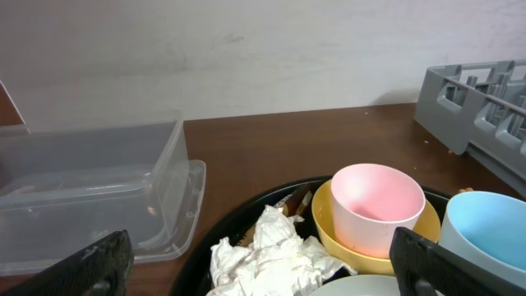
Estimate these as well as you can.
right shift needed to reach the round tray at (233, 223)? Return a boolean.
false
What forward distance along the tool axis separates the fingertips from the round tray?
approximately 17.6 centimetres
